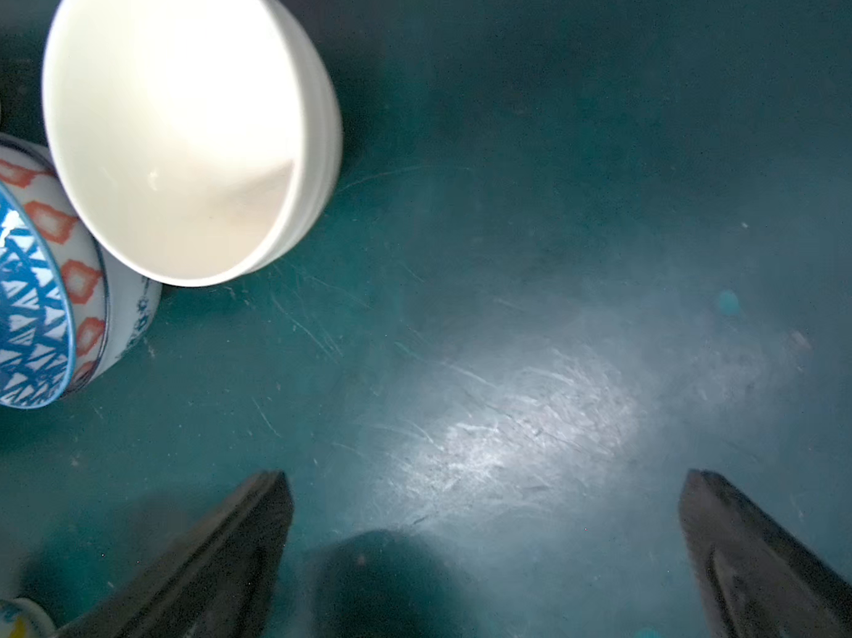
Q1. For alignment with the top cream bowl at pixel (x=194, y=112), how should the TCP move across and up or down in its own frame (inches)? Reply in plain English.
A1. 4.9 inches to the left and 2.4 inches up in the end effector's frame.

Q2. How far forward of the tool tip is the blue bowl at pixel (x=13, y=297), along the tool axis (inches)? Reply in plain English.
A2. Still 3.2 inches.

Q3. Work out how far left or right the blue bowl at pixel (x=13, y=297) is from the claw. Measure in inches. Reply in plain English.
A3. About 7.4 inches to the left, I think.

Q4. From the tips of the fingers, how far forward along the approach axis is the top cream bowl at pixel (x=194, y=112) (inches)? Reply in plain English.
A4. Looks like 5.1 inches.

